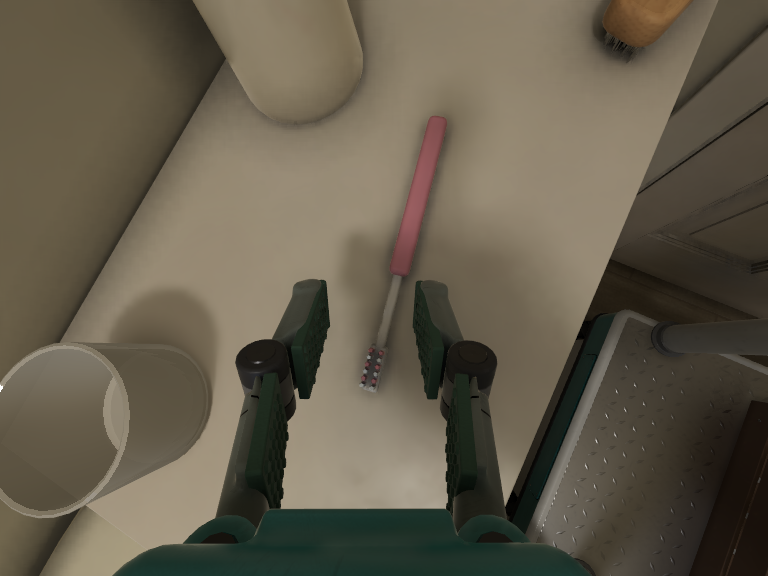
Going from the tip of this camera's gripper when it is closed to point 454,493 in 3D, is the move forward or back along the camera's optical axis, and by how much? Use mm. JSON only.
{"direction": "back", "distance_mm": 58}

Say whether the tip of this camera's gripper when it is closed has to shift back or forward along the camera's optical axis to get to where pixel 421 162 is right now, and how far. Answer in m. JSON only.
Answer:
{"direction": "forward", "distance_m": 0.077}

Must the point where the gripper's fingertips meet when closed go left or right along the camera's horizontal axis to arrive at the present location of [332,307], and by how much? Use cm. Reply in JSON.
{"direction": "left", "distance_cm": 2.8}

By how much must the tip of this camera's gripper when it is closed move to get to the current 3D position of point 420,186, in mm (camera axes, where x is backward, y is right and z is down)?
(-74, 29, -78)

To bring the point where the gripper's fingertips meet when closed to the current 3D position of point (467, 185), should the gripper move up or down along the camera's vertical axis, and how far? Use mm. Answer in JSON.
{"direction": "up", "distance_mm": 81}

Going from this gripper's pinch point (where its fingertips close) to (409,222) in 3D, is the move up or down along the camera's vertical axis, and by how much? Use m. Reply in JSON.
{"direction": "up", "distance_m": 0.055}

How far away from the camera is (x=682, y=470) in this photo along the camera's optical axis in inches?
25.99

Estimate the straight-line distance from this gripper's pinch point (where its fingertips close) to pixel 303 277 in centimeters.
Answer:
9.8

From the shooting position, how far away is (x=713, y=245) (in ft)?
2.383

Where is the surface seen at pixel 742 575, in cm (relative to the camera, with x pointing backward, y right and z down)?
(-55.1, 59.5, 47.7)

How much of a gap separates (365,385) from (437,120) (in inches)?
6.83

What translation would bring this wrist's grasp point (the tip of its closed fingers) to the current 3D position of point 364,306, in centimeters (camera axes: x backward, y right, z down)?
(-7.5, -0.7, -0.2)

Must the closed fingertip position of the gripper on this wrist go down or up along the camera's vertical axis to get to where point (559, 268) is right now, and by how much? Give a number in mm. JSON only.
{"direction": "up", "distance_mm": 26}

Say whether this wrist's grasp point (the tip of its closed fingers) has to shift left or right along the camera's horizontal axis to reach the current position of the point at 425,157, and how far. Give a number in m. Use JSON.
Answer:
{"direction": "right", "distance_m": 0.032}

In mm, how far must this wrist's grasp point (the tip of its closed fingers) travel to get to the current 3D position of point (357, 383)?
82

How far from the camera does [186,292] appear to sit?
0.744 feet

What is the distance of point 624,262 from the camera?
3.106 ft

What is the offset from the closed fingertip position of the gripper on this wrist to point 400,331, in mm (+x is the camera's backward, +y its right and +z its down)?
(-70, 16, 13)

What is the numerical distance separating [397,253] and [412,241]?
12mm
